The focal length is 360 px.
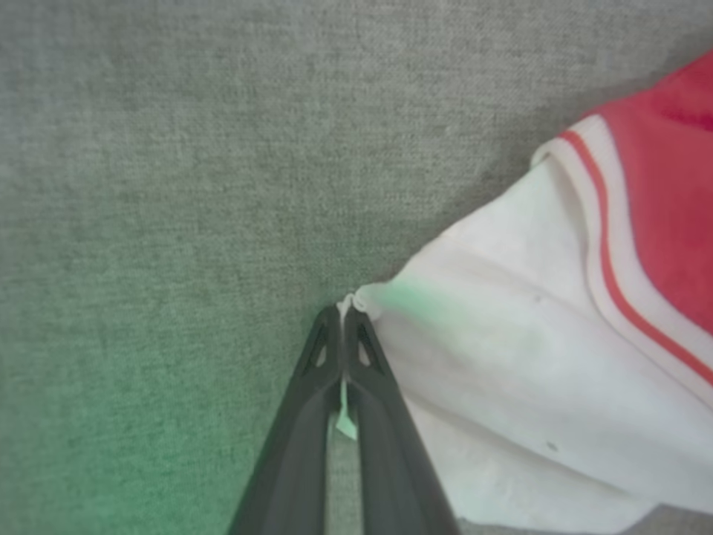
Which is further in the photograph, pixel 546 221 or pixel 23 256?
pixel 546 221

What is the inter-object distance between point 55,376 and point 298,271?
0.060 m

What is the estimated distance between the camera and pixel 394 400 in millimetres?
68

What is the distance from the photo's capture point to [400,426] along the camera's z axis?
63 mm

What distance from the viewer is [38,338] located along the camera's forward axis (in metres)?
0.078

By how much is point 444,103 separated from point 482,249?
37 mm

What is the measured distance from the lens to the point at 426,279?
0.094 metres

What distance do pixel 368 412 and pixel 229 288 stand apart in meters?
0.042

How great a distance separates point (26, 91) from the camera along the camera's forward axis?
73 mm

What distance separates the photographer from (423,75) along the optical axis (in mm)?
89

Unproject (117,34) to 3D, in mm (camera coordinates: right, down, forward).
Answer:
(-50, -49, 76)

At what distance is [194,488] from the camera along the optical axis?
0.089m

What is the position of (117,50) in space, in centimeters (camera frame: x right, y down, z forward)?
(-5.1, -4.6, 7.6)

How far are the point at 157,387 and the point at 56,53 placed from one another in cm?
7.6

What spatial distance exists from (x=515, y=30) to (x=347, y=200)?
6.1cm

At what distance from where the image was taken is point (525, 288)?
0.323 feet

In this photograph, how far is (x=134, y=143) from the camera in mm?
78

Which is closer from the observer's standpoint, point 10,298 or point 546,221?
point 10,298

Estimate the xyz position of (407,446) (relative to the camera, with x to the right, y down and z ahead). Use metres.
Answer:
(0.008, 0.030, 0.059)

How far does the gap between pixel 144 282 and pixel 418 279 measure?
65mm
